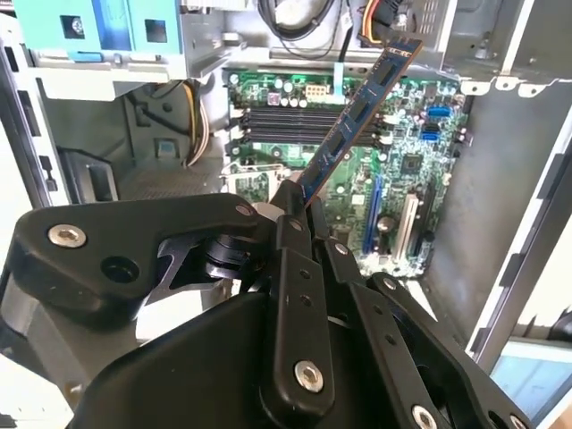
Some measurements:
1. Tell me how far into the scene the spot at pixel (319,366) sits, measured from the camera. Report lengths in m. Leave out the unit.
0.066
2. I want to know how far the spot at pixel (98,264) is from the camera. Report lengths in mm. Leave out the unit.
67
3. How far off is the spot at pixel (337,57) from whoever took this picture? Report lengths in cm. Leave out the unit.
34.2
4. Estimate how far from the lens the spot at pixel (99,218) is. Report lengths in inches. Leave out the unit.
3.0
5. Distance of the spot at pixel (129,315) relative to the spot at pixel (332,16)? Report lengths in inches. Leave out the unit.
13.2
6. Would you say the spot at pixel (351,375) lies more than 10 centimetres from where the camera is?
no
